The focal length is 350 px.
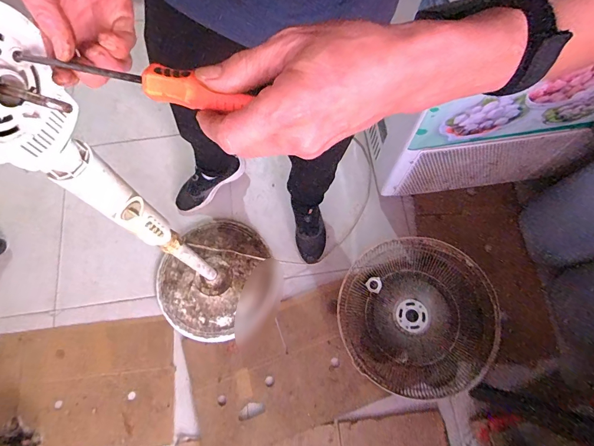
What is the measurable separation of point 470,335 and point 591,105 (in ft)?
2.128

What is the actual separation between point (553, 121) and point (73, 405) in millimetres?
1460

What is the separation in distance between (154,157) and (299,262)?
26.20 inches

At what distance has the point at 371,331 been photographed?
1.025 m

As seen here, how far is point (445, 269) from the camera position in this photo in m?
1.088

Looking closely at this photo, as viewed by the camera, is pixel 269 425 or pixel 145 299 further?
pixel 145 299

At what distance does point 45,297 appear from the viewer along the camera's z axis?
43.51 inches

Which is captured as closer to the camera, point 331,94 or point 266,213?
point 331,94

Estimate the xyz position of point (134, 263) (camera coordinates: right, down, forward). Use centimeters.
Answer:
(-54.0, 13.4, 116.8)

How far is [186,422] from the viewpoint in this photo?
3.235 ft

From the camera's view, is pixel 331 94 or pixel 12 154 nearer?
pixel 331 94

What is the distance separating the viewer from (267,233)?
1199mm

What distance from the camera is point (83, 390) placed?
3.317 ft

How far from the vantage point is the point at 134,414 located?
99.6 cm

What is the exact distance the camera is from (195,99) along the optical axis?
24.2 cm

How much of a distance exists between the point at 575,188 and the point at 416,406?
71.5 centimetres

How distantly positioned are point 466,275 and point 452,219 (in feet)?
0.670

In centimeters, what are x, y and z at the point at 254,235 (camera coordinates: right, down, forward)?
(-14.1, 4.2, 118.1)

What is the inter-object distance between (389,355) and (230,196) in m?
0.716

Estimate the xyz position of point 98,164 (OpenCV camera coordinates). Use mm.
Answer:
(-245, -72, 434)

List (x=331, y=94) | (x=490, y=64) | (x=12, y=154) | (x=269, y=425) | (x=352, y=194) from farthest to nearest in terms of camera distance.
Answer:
(x=352, y=194) → (x=269, y=425) → (x=12, y=154) → (x=490, y=64) → (x=331, y=94)

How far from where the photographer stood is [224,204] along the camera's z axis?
3.986 ft

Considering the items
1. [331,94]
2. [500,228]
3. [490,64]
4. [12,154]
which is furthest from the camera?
[500,228]
